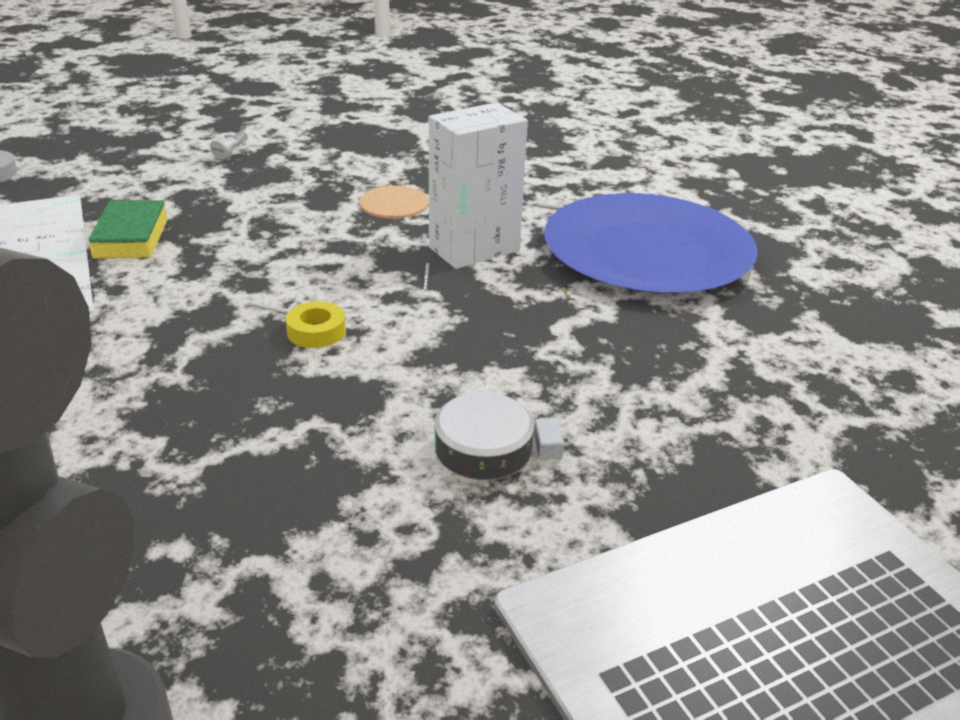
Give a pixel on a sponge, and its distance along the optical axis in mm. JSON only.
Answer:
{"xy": [128, 229], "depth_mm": 1076}

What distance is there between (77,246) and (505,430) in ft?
2.019

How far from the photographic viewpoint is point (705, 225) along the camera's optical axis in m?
1.159

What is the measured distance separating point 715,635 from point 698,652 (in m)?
0.021

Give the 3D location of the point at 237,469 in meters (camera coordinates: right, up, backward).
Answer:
(-0.205, -0.093, -0.785)

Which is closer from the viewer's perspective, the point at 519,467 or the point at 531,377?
the point at 519,467

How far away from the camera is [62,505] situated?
43.5 centimetres

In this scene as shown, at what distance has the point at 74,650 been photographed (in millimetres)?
489

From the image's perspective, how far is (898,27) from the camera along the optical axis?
198.1cm

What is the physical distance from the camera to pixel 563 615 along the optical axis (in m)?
0.653

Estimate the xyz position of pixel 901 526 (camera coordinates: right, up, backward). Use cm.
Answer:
(33.4, -13.2, -73.5)

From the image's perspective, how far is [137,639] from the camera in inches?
25.23

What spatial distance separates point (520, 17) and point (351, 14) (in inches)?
13.96

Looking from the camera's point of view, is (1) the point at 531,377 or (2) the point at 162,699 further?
(1) the point at 531,377

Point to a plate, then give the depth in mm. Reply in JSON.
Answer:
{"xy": [650, 242], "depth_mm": 1135}

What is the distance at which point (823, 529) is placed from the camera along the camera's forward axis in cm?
73.0

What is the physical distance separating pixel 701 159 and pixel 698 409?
609mm

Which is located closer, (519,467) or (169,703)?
(169,703)

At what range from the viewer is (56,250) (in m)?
1.084
